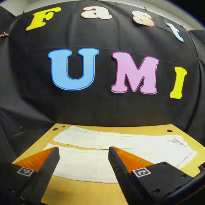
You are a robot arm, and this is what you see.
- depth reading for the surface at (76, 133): 66 centimeters.
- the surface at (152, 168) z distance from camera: 7 centimeters.
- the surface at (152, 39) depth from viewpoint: 57 centimeters.
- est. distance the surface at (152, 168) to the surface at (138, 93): 67 centimeters.
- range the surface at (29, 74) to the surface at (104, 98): 59 centimeters.
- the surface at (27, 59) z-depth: 53 centimeters.
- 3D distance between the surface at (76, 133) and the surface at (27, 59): 73 centimeters.
